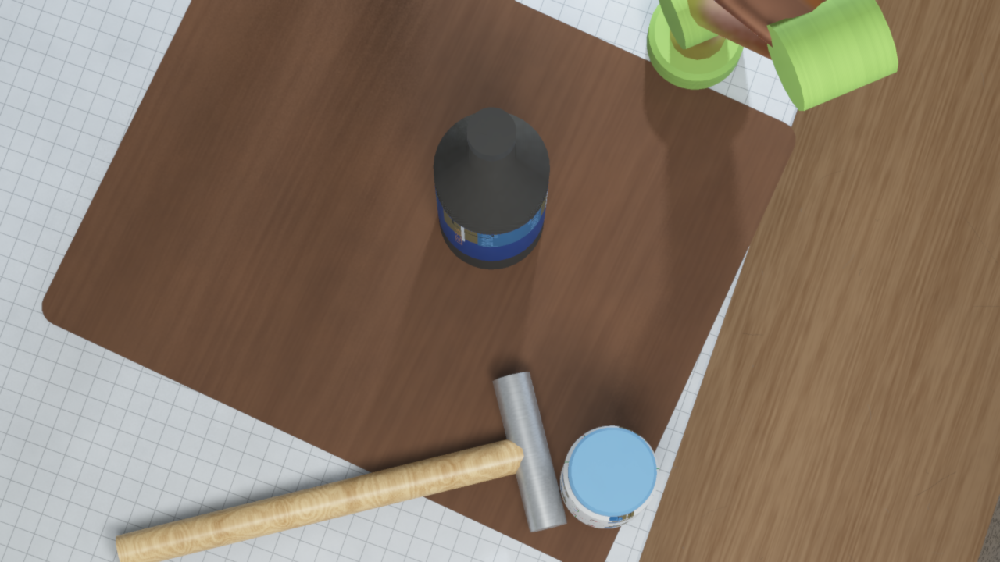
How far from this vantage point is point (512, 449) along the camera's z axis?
1.81 metres

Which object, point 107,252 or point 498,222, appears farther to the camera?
point 107,252

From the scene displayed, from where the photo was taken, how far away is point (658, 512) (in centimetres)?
242.6

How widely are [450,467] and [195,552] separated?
0.618 feet

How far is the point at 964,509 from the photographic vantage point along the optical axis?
242.7cm

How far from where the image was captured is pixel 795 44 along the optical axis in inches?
56.21

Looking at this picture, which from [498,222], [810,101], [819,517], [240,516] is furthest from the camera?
[819,517]

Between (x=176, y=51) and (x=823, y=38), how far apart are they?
0.61 metres

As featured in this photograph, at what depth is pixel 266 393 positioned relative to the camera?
1837 mm

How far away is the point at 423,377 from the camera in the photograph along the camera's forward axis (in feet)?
6.03

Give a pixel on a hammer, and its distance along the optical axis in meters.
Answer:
[380,489], 1.801 meters

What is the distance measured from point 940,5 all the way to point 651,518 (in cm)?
86.5

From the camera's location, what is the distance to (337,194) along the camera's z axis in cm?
185.9

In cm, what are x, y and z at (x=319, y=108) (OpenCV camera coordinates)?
(-13.1, -12.6, 186.8)

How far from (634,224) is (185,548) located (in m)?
0.40

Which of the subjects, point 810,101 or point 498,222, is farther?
point 498,222

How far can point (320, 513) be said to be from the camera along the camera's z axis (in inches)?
70.91

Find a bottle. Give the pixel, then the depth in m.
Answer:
[491, 188], 1.630 m

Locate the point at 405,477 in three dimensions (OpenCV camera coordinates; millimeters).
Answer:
(-66, 138, 1803)
